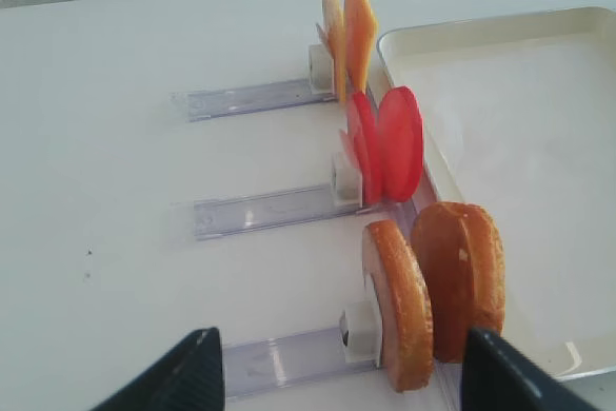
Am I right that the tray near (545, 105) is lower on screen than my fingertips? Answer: No.
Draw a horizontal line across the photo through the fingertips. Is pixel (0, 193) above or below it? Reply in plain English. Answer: In the photo, pixel (0, 193) is above the fingertips.
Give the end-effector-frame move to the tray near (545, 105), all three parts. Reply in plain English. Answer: About 7.6 in right, 0.1 in up and 14.9 in forward.
